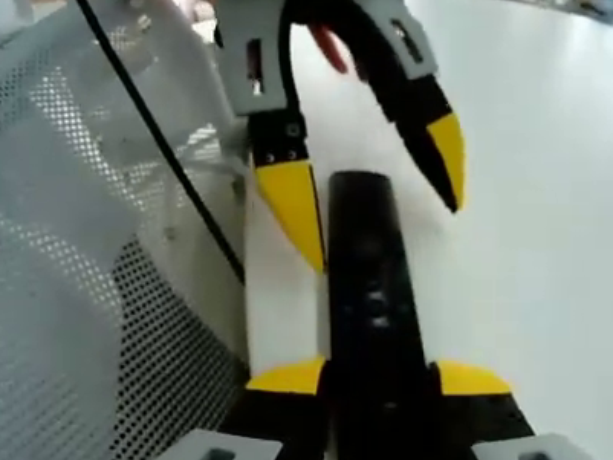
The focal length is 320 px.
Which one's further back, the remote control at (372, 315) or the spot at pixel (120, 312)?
spot at pixel (120, 312)

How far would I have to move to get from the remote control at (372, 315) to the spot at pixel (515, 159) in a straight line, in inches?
6.4

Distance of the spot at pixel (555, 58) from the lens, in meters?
0.302

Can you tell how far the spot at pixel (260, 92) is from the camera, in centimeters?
12.3

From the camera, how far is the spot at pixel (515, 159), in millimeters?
188

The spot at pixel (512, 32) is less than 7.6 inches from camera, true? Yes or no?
no

